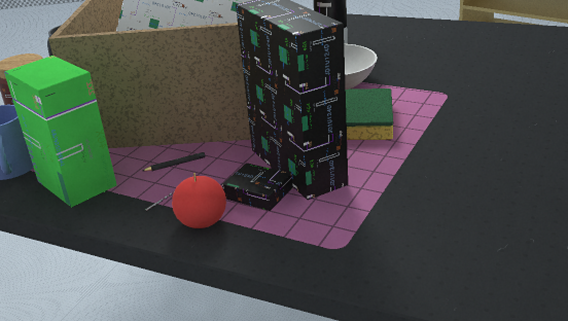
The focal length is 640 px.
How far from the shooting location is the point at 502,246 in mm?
671

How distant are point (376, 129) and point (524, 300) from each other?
33.9cm

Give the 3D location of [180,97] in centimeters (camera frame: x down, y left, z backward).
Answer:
(-8.7, 14.3, -88.3)

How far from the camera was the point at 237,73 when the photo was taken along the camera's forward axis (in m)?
0.864

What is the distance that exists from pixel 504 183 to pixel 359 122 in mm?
207

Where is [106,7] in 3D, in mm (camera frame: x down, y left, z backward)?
(-256, 298, -1068)

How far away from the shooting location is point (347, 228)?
71.6 cm

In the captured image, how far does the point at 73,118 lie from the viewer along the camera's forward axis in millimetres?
758

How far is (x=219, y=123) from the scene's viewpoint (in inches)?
35.56

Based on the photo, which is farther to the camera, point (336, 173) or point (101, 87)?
point (101, 87)

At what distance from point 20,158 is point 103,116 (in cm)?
12.5

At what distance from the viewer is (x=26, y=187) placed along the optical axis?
84.6 centimetres

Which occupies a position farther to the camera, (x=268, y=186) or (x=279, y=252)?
(x=268, y=186)

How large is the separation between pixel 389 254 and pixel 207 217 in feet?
0.661

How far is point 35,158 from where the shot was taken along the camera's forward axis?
2.704 ft

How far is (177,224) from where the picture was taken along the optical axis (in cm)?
74.8

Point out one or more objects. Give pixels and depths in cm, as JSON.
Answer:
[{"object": "pen", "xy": [175, 162], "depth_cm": 86.3}, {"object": "sponge", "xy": [369, 114], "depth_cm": 89.3}]

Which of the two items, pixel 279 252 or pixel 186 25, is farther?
pixel 186 25
